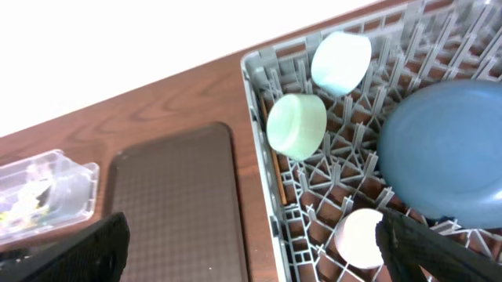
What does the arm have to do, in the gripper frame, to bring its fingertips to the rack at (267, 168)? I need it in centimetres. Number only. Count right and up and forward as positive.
(2.8, -14.5, 29.2)
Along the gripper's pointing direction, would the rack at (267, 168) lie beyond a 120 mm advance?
yes
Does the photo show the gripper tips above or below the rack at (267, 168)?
below
